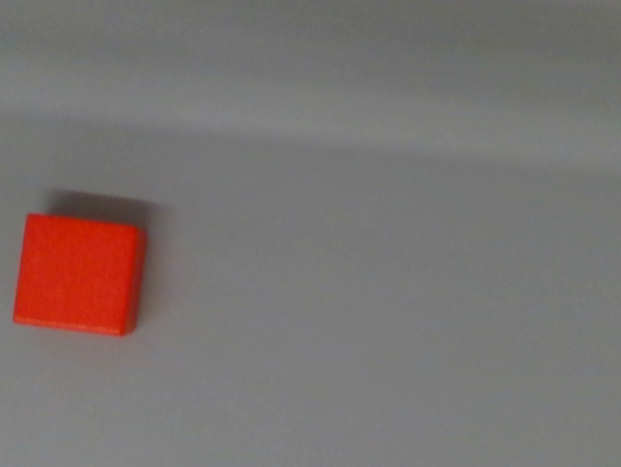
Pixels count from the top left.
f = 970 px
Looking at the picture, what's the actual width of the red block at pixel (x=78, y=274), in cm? The red block at pixel (x=78, y=274): about 4.7 centimeters.
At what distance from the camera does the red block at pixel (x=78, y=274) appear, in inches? It's roughly 15.1 inches from the lens.
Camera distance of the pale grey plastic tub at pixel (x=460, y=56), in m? It's 0.360 meters away.
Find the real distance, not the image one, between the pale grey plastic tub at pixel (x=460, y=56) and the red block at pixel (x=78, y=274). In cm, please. My estimate is 17.0 centimeters.
